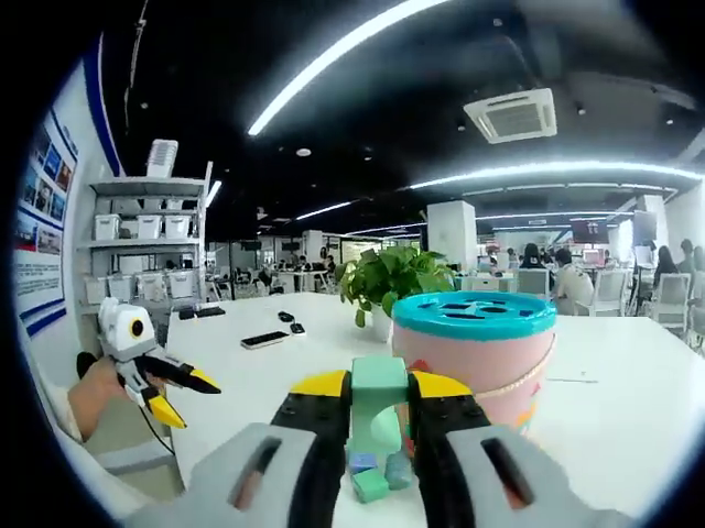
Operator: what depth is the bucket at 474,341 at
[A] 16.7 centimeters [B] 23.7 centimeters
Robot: A
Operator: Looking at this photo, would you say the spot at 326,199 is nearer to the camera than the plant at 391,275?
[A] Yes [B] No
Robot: B
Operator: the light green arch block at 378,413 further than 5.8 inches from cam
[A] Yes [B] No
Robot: B
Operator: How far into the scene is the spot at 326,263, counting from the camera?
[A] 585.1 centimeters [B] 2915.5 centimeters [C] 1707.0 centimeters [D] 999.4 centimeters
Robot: A
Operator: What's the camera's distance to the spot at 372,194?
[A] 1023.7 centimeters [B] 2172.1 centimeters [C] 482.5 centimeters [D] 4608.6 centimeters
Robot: C
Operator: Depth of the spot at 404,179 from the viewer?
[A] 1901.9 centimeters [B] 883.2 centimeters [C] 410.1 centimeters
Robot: C
